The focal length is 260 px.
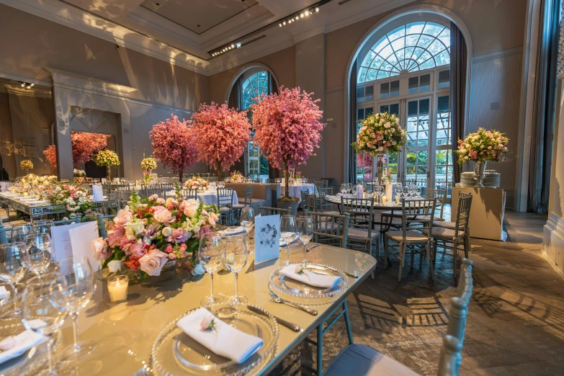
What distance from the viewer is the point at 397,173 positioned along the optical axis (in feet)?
29.4

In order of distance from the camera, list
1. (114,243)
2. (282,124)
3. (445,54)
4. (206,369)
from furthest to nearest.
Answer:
(445,54) → (282,124) → (114,243) → (206,369)

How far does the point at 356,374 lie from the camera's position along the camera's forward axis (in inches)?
41.3

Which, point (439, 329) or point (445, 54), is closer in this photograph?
point (439, 329)

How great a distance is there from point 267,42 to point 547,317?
11362 millimetres

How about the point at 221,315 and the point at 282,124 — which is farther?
the point at 282,124

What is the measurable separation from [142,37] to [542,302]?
13.2 metres

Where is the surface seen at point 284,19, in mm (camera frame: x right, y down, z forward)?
(73, -5678, 8844)

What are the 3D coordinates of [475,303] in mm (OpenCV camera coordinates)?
(1840, 1102, 2508)

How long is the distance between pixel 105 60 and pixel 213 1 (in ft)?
15.1

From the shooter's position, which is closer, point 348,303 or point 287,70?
point 348,303

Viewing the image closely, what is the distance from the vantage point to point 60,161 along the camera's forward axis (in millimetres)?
8234

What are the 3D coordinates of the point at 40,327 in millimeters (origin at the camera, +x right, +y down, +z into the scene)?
(-636, 367, 693)

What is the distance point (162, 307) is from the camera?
93 cm

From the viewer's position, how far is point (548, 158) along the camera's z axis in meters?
6.36

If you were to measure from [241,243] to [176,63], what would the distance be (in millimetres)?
13162

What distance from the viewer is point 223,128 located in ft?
19.5

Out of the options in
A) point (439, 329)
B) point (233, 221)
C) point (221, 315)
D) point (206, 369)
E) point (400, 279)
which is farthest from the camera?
point (233, 221)

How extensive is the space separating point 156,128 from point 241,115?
2135 mm

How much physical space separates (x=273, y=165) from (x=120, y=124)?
26.7 ft

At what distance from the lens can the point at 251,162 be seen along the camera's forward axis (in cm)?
1240

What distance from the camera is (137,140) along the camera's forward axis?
10.4 m

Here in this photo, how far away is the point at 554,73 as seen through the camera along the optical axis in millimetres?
6238
